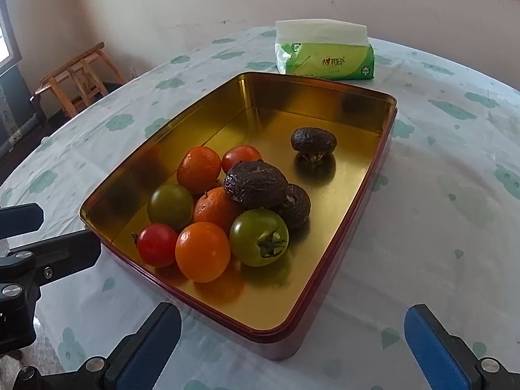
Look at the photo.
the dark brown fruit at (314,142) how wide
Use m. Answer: 0.038
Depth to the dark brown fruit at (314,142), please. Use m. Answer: 0.229
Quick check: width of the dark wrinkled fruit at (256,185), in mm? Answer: 41
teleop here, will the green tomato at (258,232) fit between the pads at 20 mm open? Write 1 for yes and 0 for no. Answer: 0
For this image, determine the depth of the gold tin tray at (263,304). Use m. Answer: 0.168
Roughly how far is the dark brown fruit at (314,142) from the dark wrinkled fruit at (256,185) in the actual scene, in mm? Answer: 84
